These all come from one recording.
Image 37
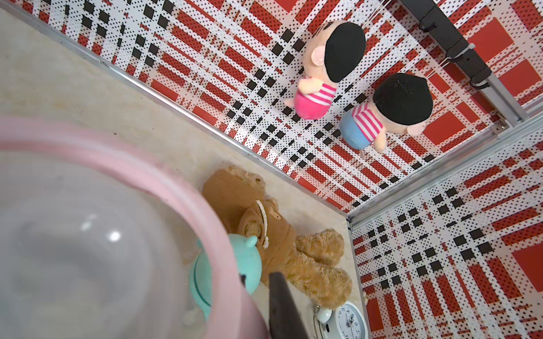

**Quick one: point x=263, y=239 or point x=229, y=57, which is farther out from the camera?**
point x=229, y=57

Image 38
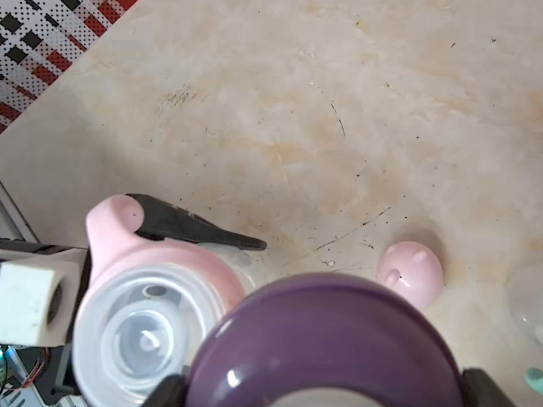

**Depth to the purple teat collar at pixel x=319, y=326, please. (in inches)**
3.0

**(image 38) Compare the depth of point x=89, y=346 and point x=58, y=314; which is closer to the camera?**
point x=89, y=346

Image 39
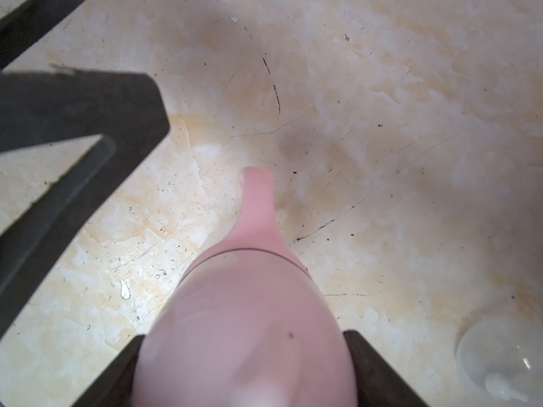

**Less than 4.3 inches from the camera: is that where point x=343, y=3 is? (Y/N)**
N

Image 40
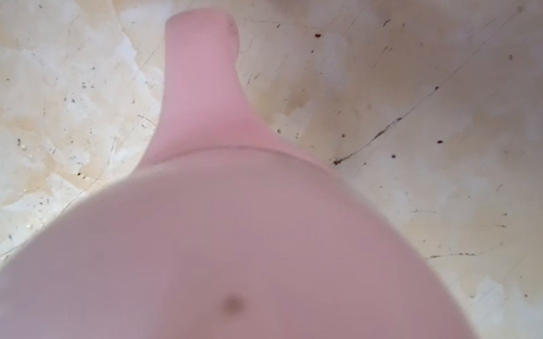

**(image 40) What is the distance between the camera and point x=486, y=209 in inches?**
8.4

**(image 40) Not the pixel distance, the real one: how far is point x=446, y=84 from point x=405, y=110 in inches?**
0.8

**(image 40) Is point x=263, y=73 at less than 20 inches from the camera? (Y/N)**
Y

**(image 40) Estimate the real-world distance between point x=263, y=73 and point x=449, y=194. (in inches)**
4.0

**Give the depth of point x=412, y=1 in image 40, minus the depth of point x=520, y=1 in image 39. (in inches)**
-2.0

